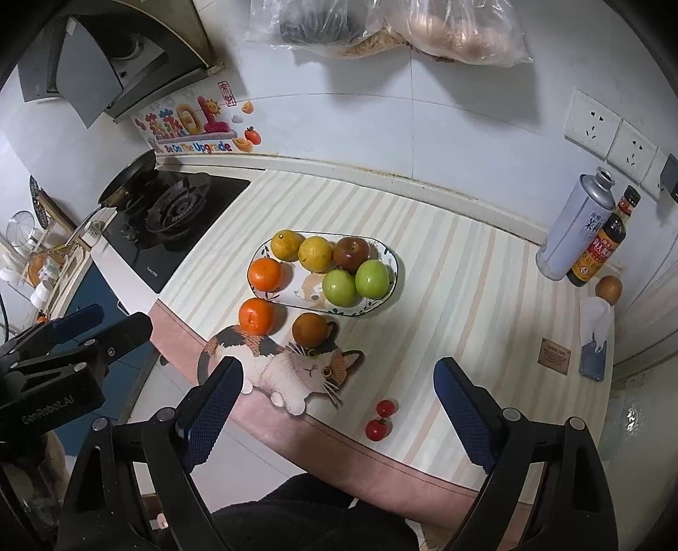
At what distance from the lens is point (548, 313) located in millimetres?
369

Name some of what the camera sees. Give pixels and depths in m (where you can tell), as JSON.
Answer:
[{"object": "oval patterned plate", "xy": [391, 258], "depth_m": 0.448}, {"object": "white can", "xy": [576, 224]}, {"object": "cat-shaped mat", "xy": [291, 368], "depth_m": 0.410}, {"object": "tissue pack", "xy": [596, 334]}, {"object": "round brown fruit", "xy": [609, 289]}, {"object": "sauce bottle", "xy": [599, 245]}]

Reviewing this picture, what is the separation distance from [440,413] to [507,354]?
0.150 m

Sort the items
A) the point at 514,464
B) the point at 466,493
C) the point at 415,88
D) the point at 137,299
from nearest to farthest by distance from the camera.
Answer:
the point at 514,464
the point at 466,493
the point at 415,88
the point at 137,299

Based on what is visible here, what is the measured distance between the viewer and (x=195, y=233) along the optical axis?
0.619 meters

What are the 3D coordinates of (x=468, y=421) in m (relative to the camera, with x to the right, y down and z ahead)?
(0.047, 0.048, 0.077)

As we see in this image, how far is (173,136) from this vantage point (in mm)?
760

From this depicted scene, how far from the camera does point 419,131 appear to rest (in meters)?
0.405

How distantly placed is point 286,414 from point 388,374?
17.3 cm

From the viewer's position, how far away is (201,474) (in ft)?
3.183

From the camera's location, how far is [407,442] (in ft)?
1.065

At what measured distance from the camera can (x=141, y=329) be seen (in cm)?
12.6

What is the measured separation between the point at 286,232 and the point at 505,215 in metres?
0.441

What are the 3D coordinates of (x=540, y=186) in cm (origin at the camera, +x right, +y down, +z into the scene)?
(37.3, -18.6, 34.4)

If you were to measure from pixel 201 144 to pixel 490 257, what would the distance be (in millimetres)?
958

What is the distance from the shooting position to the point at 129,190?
0.690 metres

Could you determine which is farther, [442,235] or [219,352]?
[442,235]

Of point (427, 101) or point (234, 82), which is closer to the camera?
point (427, 101)
